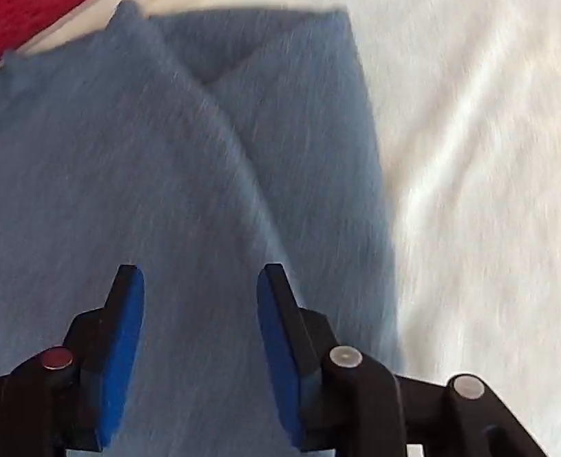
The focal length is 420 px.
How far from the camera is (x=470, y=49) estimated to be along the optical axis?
0.155m

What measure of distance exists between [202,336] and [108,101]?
4.91 inches

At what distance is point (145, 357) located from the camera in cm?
17.8

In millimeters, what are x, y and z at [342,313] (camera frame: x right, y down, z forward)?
(24, 32, 158)

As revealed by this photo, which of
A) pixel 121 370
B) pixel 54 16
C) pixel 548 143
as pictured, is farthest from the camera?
pixel 54 16

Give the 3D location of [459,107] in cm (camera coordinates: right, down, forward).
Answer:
(7.4, -4.5, 15.5)

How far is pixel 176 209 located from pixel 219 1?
0.103 meters

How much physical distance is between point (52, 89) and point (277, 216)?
0.152 m

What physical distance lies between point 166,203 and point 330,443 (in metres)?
0.138

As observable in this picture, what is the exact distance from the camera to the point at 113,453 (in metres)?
0.177

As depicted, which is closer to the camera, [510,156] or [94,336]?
[94,336]

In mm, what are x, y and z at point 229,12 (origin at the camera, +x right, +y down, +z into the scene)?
(-21, -100, 178)

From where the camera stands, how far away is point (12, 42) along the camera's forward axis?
0.682 ft

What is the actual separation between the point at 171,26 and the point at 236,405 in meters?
0.179

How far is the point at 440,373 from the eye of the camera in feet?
0.505

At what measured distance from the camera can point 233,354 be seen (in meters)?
0.168

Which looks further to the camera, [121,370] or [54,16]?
[54,16]

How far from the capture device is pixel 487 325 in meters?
0.150

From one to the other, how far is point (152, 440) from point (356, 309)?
10.9 centimetres

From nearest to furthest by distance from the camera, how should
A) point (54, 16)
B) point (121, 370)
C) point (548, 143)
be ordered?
point (121, 370) < point (548, 143) < point (54, 16)

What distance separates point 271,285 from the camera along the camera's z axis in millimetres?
107

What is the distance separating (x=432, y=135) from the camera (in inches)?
6.20

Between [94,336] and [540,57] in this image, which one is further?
[540,57]
